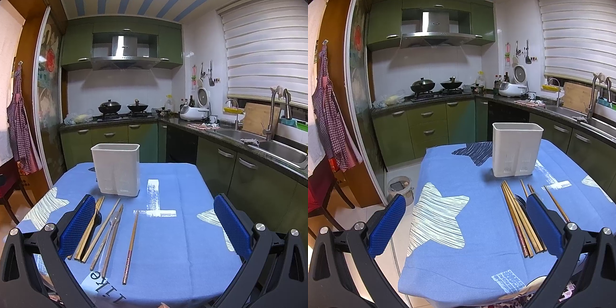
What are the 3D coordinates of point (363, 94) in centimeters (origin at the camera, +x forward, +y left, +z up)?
(114.9, 100.5, 61.0)

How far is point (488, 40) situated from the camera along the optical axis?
1.60m

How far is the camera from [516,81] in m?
1.60

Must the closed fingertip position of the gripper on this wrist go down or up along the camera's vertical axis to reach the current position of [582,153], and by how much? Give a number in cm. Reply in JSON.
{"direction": "up", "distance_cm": 3.8}

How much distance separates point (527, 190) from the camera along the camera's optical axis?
1.233ft

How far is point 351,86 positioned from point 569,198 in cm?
140.1

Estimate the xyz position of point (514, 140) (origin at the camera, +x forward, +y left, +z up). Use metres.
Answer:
(0.369, -0.141, 0.038)

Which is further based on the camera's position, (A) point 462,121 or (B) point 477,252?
(A) point 462,121

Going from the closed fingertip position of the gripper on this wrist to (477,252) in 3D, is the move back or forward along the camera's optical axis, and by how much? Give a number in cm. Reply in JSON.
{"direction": "forward", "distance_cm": 10.4}

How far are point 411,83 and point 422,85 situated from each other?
40.3cm

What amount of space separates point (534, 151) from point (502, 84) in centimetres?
142.5

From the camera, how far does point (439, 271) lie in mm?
198

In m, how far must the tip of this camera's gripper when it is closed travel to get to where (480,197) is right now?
0.26

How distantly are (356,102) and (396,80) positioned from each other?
984 mm

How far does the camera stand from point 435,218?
12.37 inches

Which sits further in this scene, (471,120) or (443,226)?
(471,120)

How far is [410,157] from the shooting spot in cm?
175.6

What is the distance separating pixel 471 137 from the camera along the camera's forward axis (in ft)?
6.58

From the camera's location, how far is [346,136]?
0.81 meters

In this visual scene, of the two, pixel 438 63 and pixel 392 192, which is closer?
pixel 392 192

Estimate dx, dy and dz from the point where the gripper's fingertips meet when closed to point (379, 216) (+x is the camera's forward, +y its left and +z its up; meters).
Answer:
(-0.053, 0.056, -0.004)

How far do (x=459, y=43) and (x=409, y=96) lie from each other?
1.05m

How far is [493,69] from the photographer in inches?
74.29

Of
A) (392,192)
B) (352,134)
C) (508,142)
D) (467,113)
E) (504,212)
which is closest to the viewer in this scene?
(504,212)

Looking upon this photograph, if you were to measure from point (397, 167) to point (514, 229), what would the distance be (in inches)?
68.71

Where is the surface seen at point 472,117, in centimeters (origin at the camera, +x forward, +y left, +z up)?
(186.8, -14.3, 47.6)

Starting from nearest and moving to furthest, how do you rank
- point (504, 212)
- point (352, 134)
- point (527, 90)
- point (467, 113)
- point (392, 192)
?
point (504, 212)
point (352, 134)
point (392, 192)
point (527, 90)
point (467, 113)
